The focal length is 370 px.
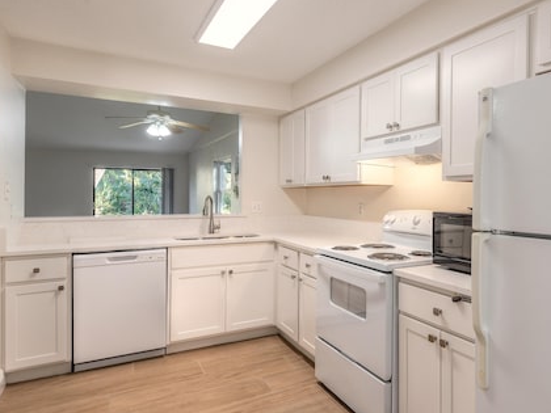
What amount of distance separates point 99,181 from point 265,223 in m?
3.45

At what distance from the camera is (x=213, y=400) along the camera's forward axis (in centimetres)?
250

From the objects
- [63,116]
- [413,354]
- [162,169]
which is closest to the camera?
[413,354]

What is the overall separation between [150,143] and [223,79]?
3.39m

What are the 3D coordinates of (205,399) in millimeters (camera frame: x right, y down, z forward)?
(-432, 1235, 2523)

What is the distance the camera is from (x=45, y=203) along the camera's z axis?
6535 millimetres

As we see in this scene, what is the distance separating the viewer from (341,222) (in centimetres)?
356

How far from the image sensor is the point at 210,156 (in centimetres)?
602

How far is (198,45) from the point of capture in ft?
9.55

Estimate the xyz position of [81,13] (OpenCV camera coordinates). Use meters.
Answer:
(-1.22, -1.24, 2.51)

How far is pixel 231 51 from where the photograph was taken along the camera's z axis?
119 inches

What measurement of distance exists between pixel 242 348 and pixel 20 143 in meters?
2.45

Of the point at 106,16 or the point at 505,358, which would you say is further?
the point at 106,16

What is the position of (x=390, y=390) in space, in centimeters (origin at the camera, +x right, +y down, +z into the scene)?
(61, 97, 193)

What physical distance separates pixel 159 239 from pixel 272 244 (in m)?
1.02

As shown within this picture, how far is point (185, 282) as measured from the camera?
3252 millimetres

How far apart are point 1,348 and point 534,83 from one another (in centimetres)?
339

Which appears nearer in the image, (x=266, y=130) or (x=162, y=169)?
(x=266, y=130)

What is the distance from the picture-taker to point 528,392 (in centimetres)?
103

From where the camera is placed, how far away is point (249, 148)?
404cm

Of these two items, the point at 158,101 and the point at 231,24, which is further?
the point at 158,101

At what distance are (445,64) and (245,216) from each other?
8.45ft

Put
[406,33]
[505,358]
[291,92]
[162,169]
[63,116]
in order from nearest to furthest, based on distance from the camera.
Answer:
1. [505,358]
2. [406,33]
3. [291,92]
4. [63,116]
5. [162,169]
